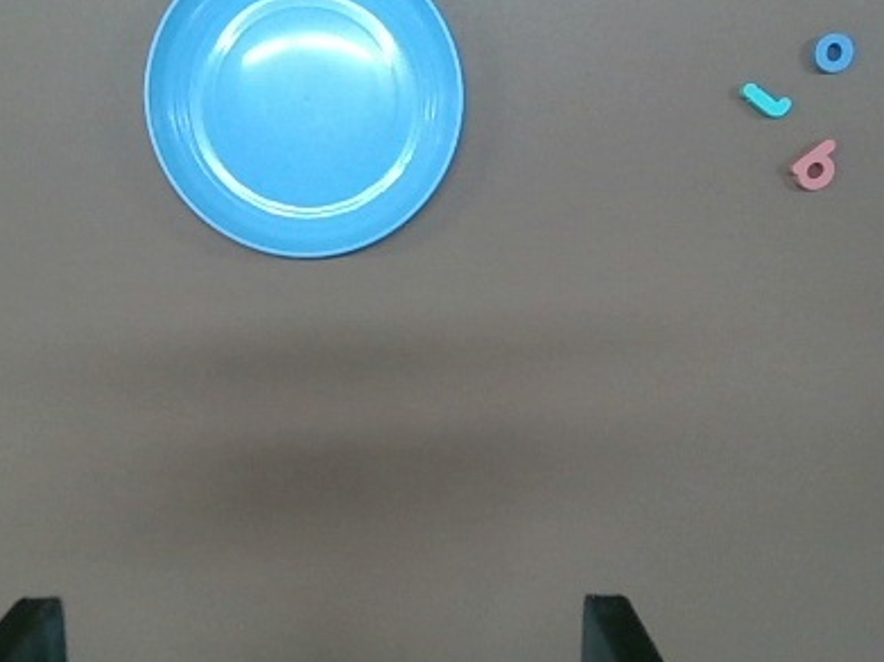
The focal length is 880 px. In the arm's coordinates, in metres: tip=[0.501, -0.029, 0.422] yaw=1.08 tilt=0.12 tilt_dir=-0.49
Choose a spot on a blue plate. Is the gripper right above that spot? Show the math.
Blue plate: at (304, 98)
Where the gripper would land: (366, 245)
Gap right in the image ≈ -0.038 m
Gap up in the image ≈ 0.096 m
Image right, in the arm's axes = (cos(yaw), sin(yaw)) = (cos(1.08), sin(1.08)) = (0.471, 0.882)
Image up, in the arm's axes = (-sin(yaw), cos(yaw)) = (-0.882, 0.471)
Move = gap right × image right + gap up × image up = -0.038 × (0.471, 0.882) + 0.096 × (-0.882, 0.471) = (-0.103, 0.012) m
Goal = tip + move = (0.501, -0.029) + (-0.103, 0.012) = (0.398, -0.017) m
Distance to move = √((-0.103)² + 0.012²) = 0.104 m
Lined up (within 0.02 m)? 0.104 ≥ 0.02, so no
